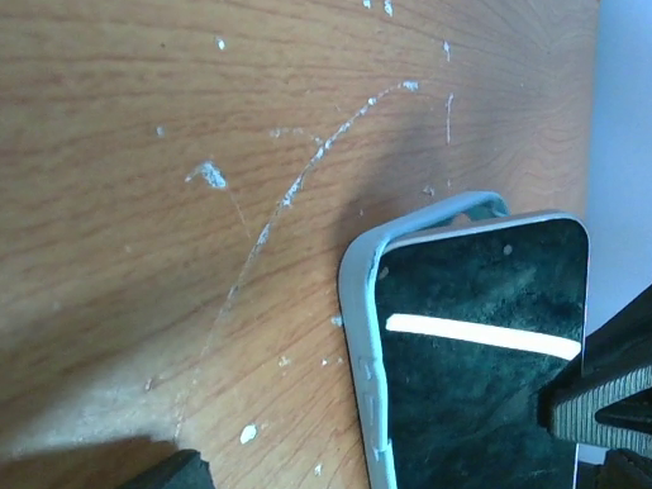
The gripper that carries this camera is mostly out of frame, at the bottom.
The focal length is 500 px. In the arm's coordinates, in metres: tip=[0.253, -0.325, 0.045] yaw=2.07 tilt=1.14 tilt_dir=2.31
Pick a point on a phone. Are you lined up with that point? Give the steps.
Phone: at (480, 303)
Going straight down, the gripper lands at: (251, 440)
Gap right in the picture: about 0.061 m
Gap up in the picture: about 0.022 m
Picture right, in the arm's axes = (cos(yaw), sin(yaw)) = (cos(2.07), sin(2.07)) = (-0.479, 0.878)
Picture up, in the arm's axes = (-sin(yaw), cos(yaw)) = (-0.878, -0.479)
Move = gap right * picture right + gap up * picture up = 0.061 * (-0.479, 0.878) + 0.022 * (-0.878, -0.479) = (-0.049, 0.043) m
Target = tip + move = (0.253, -0.325) + (-0.049, 0.043) = (0.204, -0.282) m
Length of the move = sqrt((-0.049)^2 + 0.043^2) = 0.065 m
Lined up (within 0.02 m)? 0.065 >= 0.02, so no
